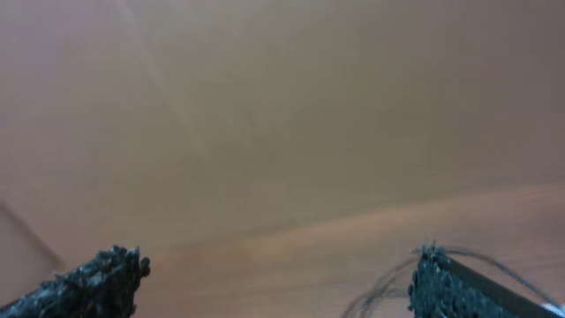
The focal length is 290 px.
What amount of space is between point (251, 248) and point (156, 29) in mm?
497

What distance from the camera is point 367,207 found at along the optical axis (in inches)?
24.53

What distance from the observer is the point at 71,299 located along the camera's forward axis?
6.4 centimetres

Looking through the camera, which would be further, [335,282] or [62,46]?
[62,46]

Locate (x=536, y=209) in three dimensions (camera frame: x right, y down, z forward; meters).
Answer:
(0.437, 0.089, 0.484)

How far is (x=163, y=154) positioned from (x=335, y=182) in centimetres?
38.4

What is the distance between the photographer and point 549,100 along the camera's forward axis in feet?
1.52

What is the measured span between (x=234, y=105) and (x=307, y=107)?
0.467 ft

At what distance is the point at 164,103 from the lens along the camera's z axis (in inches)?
22.85

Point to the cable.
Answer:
(376, 290)

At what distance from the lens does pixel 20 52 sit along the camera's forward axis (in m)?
0.57

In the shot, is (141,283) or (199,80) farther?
(141,283)

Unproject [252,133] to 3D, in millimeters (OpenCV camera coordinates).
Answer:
(-55, -48, 582)

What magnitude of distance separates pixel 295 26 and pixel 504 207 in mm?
489

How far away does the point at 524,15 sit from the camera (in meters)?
0.41

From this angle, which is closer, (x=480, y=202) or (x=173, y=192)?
(x=480, y=202)

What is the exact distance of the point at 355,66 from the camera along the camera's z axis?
1.592ft

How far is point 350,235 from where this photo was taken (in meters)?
0.59
